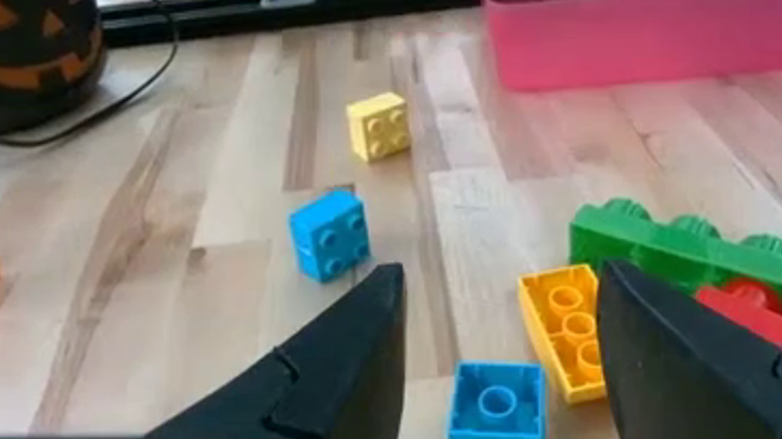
Edge to edge, how wide is the yellow brick at column 378, row 117 in centimeters? Roughly is fine. Just the number.
4
Now find how far the yellow brick at column 378, row 117 is from the small blue brick at column 496, row 422. Measure in centimeters. Roughly is fine. Just the number.
23
